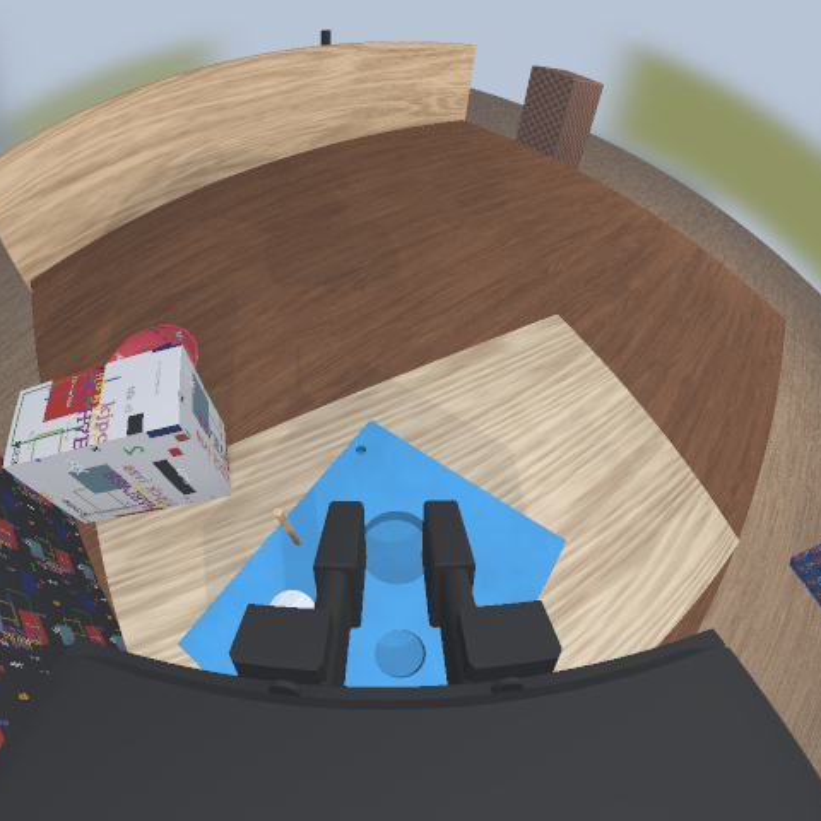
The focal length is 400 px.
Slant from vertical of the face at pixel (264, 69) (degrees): 0
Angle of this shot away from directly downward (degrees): 34
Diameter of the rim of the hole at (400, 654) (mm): 30
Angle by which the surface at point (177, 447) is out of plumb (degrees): 0
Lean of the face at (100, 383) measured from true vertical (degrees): 90
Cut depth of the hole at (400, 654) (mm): 12
